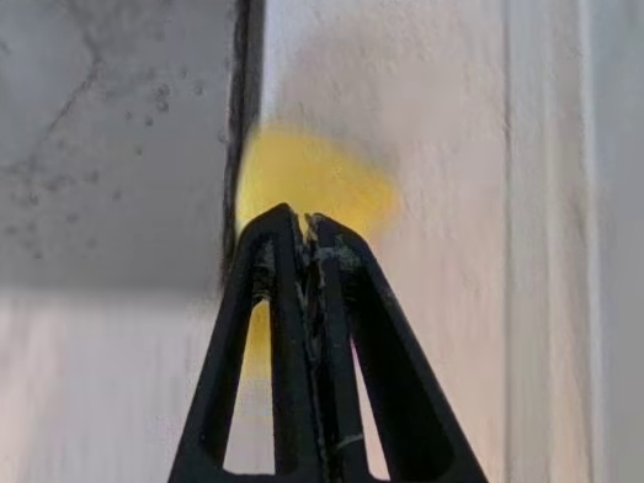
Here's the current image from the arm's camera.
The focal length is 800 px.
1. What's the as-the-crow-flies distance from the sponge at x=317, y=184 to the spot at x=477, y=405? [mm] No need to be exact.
About 99 millimetres.
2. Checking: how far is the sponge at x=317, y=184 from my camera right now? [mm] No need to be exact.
I'd say 305 millimetres.
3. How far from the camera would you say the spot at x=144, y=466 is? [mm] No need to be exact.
Its depth is about 299 millimetres.
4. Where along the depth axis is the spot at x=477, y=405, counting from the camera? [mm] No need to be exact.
Looks like 278 millimetres.
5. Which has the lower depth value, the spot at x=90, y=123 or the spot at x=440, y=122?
Should be the spot at x=440, y=122.
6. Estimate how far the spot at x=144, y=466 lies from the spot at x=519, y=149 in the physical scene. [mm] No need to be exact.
About 186 millimetres apart.
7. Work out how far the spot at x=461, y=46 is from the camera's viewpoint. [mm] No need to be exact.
The camera is 319 millimetres from the spot at x=461, y=46.
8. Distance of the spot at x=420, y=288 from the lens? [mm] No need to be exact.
Roughly 291 millimetres.
